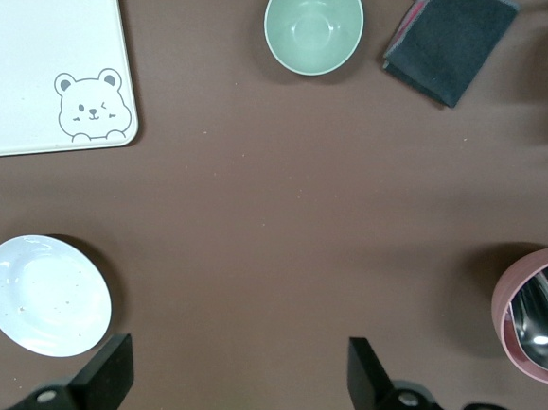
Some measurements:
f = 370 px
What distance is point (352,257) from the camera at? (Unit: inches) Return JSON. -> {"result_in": 22.7}
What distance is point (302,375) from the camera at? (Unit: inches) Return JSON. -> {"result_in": 25.0}
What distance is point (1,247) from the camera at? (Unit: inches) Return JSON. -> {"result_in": 22.7}
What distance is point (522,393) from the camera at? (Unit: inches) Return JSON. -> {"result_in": 24.0}
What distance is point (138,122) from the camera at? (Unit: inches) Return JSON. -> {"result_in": 21.5}
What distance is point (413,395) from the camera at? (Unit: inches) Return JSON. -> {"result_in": 4.1}
